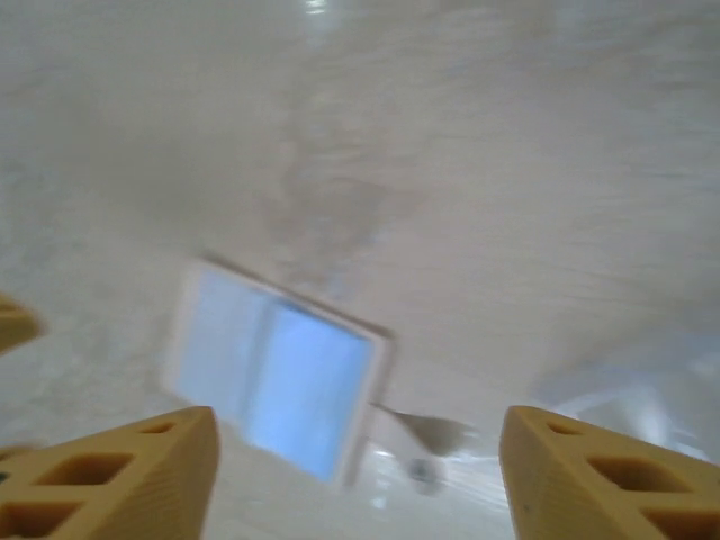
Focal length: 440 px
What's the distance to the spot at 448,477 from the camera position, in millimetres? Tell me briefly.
The range from the camera to the spot at 448,477 is 244 mm.
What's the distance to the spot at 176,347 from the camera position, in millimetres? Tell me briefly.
The range from the camera to the spot at 176,347 is 336 mm.
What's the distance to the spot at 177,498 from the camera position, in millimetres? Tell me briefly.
The range from the camera to the spot at 177,498 is 77 mm.
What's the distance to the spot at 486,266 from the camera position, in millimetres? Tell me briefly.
The range from the camera to the spot at 486,266 is 231 mm.
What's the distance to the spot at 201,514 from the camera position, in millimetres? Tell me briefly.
The range from the camera to the spot at 201,514 is 88 mm.
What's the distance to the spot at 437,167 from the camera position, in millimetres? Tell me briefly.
The range from the camera to the spot at 437,167 is 241 mm.
